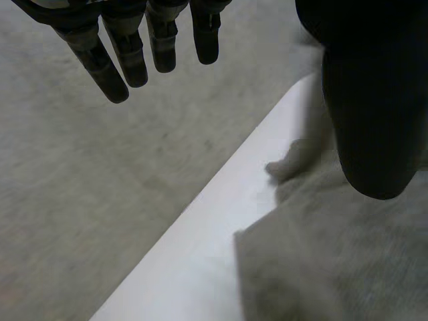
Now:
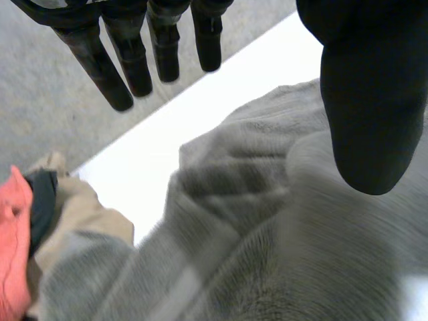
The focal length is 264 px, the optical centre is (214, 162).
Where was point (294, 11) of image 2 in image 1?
[269, 111]
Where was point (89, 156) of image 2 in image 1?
[93, 309]
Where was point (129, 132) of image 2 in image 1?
[138, 268]
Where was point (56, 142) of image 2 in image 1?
[52, 304]
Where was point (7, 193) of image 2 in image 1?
out of view
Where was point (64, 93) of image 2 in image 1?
[60, 242]
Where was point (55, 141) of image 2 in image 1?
[50, 303]
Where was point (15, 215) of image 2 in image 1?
out of view
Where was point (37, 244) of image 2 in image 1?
out of view
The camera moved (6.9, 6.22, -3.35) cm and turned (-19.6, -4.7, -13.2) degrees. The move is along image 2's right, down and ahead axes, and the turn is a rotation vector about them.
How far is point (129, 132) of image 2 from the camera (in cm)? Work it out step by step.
Same point in image 1: (138, 268)
Lens distortion: small
Without the rotation = (138, 268) rotated by (19.6, 4.7, 13.2) degrees = (154, 156)
Shift in x = 154 − 129 = 25 px
Pixels from centre = 154 − 214 = -60 px
Depth = (focal length × move right − pixels from centre × move ahead) ÷ shift = (264 × 6.9 − (-60) × (-3.35)) ÷ 25 = (1821.6 − 201) ÷ 25 = 1620.6 ÷ 25 = 64.8 cm
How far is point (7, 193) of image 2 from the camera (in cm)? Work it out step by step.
Same point in image 1: out of view, so can't triangulate
Depth by eye ≈ 42.8 cm
